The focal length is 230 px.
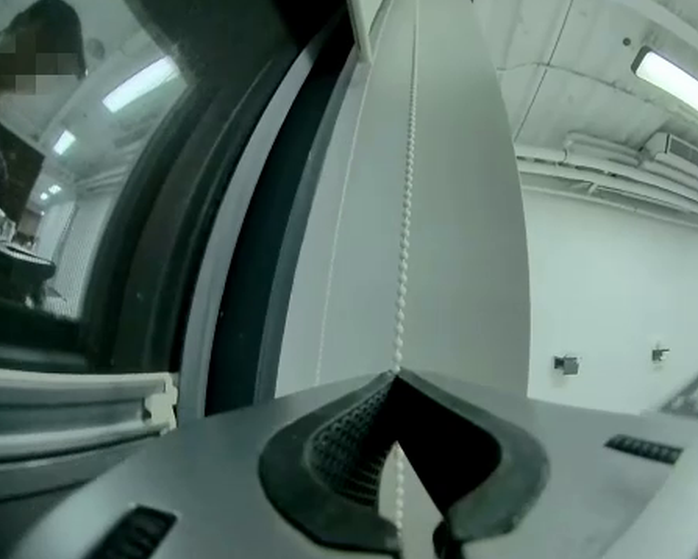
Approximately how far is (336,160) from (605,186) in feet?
8.172

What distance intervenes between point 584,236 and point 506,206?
230.8 centimetres

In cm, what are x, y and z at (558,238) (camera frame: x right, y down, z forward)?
(180.3, -33.7, 153.0)

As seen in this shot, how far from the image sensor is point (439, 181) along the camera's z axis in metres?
0.234

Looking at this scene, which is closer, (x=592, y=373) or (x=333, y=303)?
(x=333, y=303)

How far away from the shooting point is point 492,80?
0.247m

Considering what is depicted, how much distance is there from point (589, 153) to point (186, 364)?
2.442m

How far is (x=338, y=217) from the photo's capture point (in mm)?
261

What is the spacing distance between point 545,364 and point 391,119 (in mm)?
2023

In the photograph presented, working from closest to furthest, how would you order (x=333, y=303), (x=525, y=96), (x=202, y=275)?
(x=202, y=275), (x=333, y=303), (x=525, y=96)

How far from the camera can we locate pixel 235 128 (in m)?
0.196

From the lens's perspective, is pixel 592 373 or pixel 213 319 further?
pixel 592 373

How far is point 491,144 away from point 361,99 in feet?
0.661

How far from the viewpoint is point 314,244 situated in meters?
0.257

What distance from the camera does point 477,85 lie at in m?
0.251

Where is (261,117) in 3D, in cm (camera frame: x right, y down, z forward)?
(-9.3, -15.6, 20.3)

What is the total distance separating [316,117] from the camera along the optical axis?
0.246 metres

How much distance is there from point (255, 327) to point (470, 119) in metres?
0.348

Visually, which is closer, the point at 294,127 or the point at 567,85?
the point at 294,127

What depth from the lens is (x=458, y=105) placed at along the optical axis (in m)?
0.250

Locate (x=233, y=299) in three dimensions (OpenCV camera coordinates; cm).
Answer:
(-10.8, 1.9, 21.6)

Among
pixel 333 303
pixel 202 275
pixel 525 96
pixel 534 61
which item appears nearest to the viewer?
pixel 202 275

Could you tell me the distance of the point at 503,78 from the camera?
1039 millimetres
